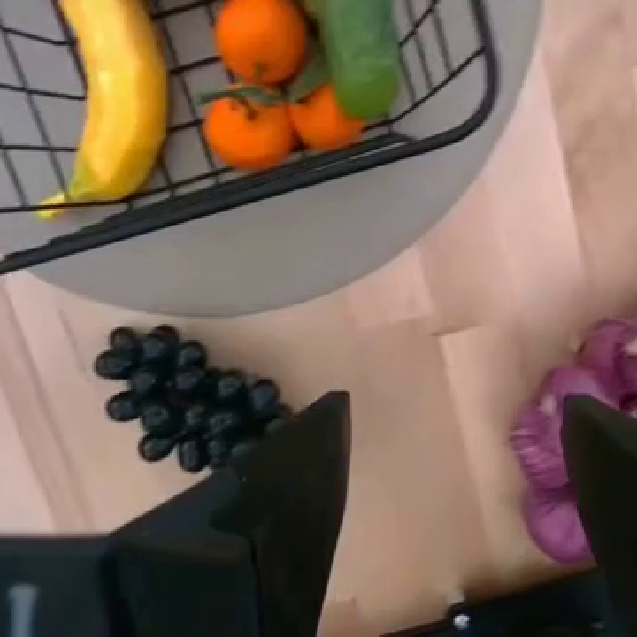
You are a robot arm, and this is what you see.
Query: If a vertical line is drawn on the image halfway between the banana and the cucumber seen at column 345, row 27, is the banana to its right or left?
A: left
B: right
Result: A
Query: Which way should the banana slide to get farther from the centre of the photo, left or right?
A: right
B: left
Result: B
